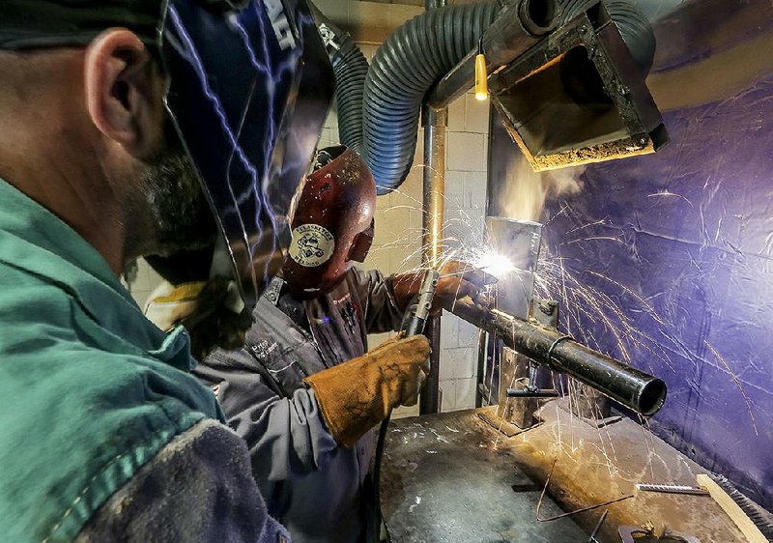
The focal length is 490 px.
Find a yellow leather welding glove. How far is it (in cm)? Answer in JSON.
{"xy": [370, 386], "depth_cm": 90.1}
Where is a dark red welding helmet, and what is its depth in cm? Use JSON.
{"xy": [330, 221], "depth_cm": 100.4}
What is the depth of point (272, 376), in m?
0.941
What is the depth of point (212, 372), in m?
0.887
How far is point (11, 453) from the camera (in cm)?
30.9
